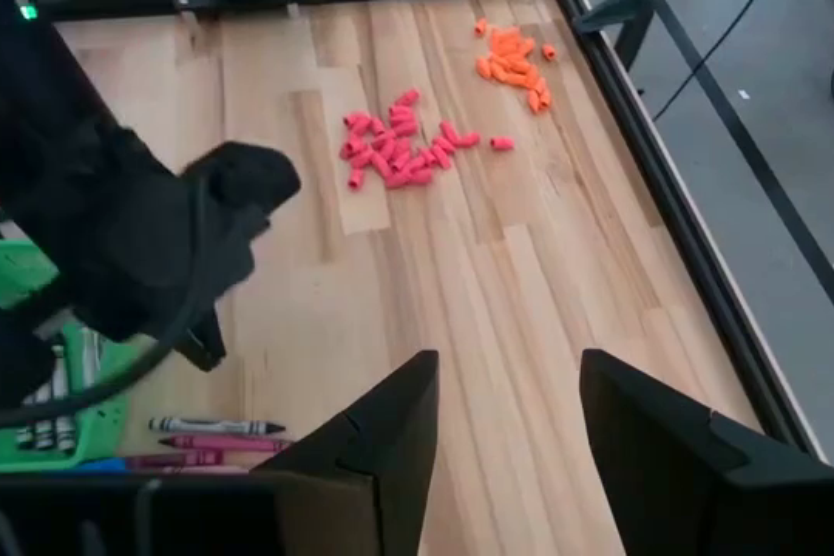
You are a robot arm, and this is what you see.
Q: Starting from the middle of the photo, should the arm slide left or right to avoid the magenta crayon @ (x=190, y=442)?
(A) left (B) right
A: (B) right
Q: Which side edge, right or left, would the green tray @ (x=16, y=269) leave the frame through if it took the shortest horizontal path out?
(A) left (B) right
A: (A) left
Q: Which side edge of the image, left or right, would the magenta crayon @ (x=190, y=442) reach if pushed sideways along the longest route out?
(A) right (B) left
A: (A) right
